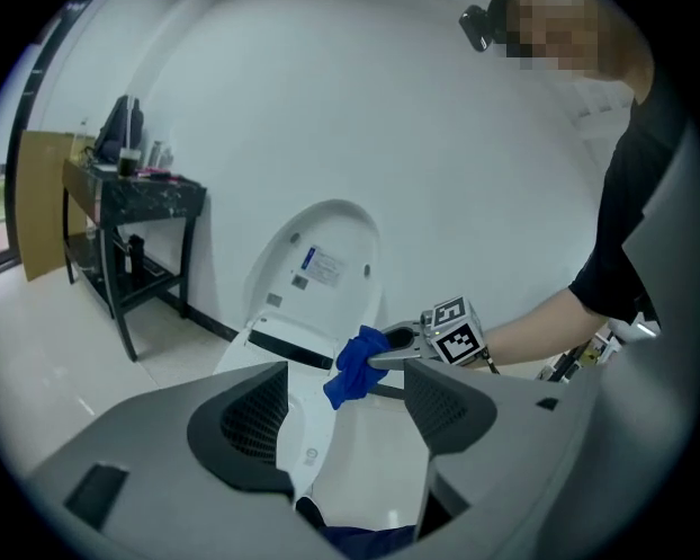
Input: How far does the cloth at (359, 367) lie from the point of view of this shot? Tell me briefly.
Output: I'd say 290 mm.
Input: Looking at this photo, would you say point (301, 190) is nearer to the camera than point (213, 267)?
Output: Yes
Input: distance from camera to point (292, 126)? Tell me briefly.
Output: Roughly 546 mm from the viewpoint.
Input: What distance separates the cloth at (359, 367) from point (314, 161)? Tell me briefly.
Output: Close to 717 mm.
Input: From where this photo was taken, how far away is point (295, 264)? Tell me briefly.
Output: Roughly 542 mm from the viewpoint.
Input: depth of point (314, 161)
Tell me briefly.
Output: About 590 mm from the camera.
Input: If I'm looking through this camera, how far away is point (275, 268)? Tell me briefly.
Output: Somewhere near 531 mm.
